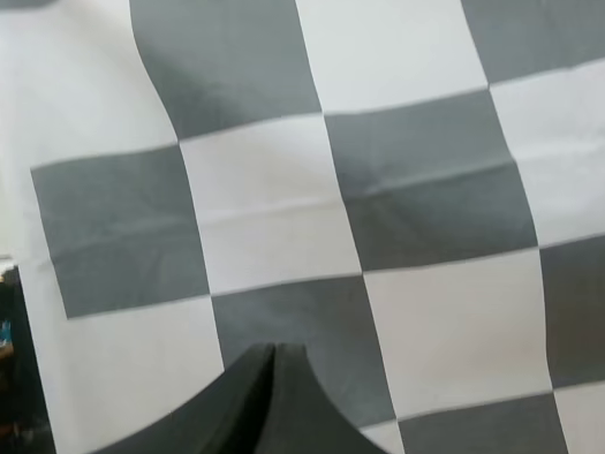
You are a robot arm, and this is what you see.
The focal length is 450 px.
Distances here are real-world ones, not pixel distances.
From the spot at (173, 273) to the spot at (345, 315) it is 17.3 cm.
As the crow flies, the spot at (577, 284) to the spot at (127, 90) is 46.5 cm.
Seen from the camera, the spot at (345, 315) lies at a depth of 43.4 cm.
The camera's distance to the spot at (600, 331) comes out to 39.4 cm.
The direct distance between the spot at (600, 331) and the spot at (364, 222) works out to 24.1 cm.
